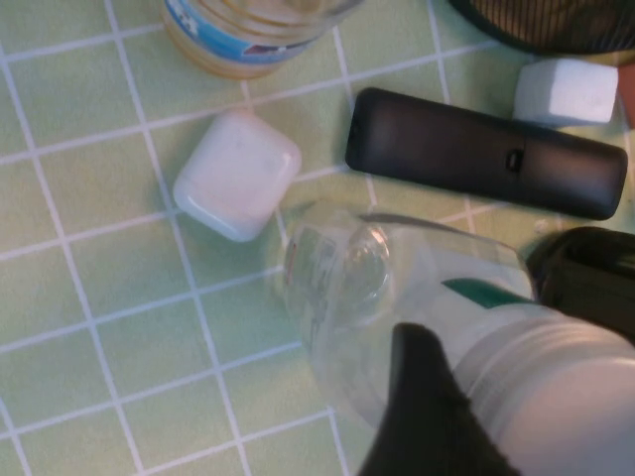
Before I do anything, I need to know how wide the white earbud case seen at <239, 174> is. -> The width of the white earbud case seen at <239, 174> is 4.3 centimeters.
